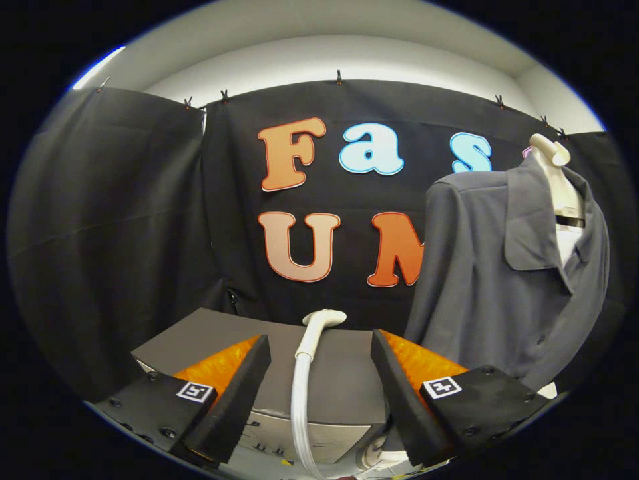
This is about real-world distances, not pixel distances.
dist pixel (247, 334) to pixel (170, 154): 91 centimeters
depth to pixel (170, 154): 74 centimeters
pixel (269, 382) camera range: 31 centimeters
